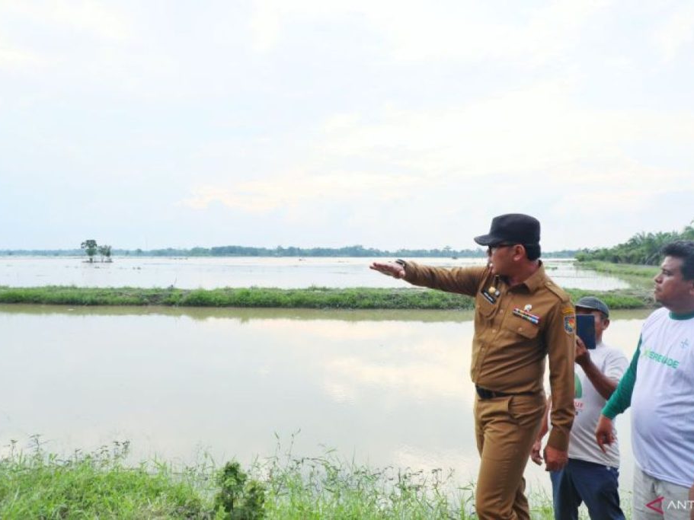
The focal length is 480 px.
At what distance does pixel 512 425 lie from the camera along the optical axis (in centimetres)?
176

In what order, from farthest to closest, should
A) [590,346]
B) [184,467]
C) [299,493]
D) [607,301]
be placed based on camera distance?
[607,301]
[184,467]
[299,493]
[590,346]

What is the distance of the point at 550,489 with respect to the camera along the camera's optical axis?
3.43 meters

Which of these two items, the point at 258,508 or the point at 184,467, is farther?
the point at 184,467

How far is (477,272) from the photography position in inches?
83.0

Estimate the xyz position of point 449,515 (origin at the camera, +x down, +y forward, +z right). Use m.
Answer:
(1.39, 2.61, 0.56)

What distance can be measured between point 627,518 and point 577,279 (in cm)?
2222

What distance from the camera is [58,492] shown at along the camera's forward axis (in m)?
2.65

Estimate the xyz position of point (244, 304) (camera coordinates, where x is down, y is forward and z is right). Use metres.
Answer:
(1.29, 14.17, -2.99)

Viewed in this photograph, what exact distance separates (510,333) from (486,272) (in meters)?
0.36

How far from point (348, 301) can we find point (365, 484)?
11.0 metres

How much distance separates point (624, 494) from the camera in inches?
129

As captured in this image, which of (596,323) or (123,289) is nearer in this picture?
(596,323)

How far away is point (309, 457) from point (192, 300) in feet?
36.3

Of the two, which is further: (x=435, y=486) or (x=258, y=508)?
(x=435, y=486)

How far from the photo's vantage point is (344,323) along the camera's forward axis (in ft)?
37.5

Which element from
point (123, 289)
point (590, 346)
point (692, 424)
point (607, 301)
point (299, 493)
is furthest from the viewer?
point (123, 289)

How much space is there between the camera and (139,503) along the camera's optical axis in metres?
2.57

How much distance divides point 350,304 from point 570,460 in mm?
12135

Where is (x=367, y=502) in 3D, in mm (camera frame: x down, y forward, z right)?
(1370, 2726, 117)

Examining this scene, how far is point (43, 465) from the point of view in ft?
10.0

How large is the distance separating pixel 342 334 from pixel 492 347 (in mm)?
8152

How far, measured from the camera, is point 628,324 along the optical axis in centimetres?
1034
